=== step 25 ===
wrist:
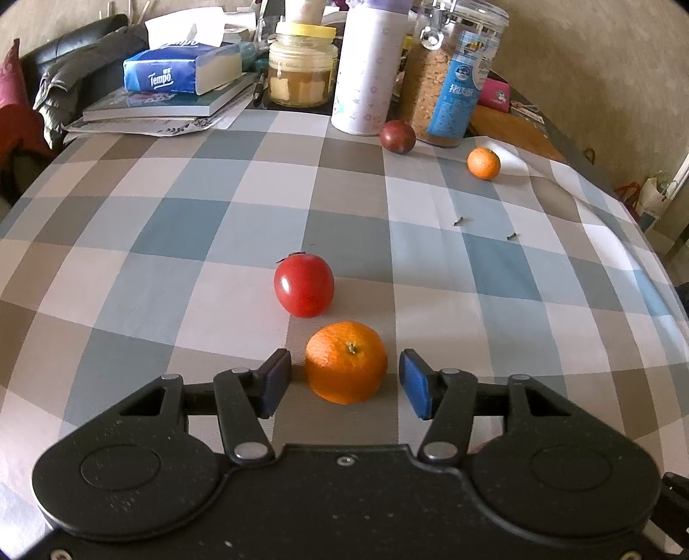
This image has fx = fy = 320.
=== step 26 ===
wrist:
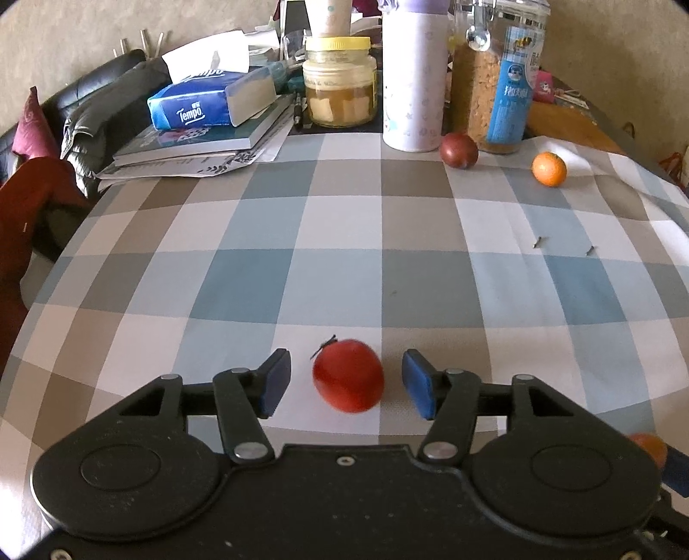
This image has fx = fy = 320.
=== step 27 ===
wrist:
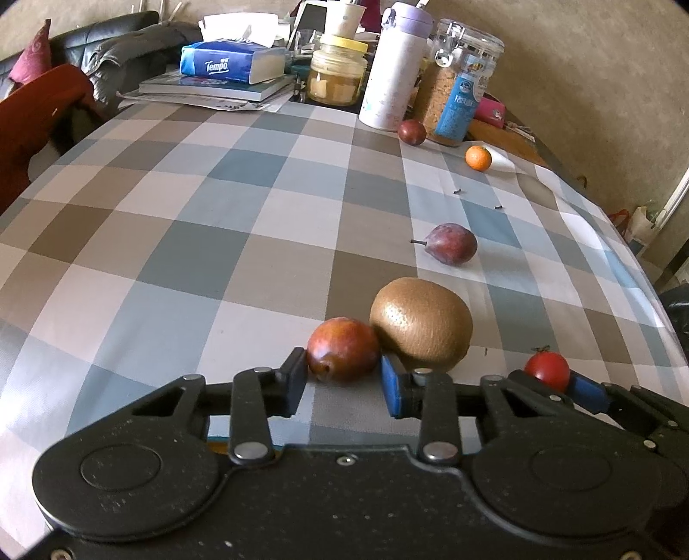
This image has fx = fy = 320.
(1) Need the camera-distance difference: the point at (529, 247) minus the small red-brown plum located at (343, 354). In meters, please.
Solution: 0.168 metres
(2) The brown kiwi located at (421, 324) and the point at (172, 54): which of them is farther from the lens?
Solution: the point at (172, 54)
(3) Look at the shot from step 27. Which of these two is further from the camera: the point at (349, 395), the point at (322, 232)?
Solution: the point at (322, 232)
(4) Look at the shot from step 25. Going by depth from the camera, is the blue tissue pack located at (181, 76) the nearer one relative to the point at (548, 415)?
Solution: nope
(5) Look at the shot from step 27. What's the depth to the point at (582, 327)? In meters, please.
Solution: 0.248 metres
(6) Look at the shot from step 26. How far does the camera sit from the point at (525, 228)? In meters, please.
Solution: 0.241 metres
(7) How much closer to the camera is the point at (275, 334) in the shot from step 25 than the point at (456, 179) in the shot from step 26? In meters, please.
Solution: 0.106 metres
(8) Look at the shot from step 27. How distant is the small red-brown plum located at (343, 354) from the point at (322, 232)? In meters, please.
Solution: 0.129 metres
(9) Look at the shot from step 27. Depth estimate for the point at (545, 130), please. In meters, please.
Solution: 1.383 metres
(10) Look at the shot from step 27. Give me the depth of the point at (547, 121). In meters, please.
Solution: 1.344 metres
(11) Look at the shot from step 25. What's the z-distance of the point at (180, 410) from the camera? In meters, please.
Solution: 0.074 metres
